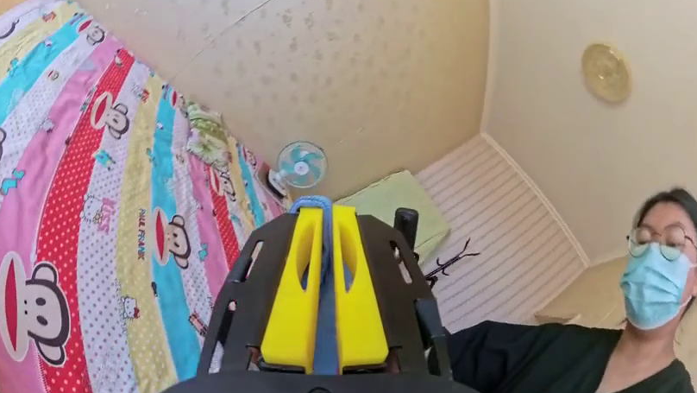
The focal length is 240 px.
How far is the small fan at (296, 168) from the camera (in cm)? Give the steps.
True size ≈ 33.7 cm
Edge pixels: (279, 157), (318, 182)
Size in pixels = sqrt((318 - 279)^2 + (182 - 157)^2) = 46 px
Distance = focal length * true size / size in pixels = 240 * 33.7 / 46 = 175.8 cm
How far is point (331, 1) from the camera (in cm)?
111.9
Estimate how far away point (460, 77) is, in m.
1.98
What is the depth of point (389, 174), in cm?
269.8
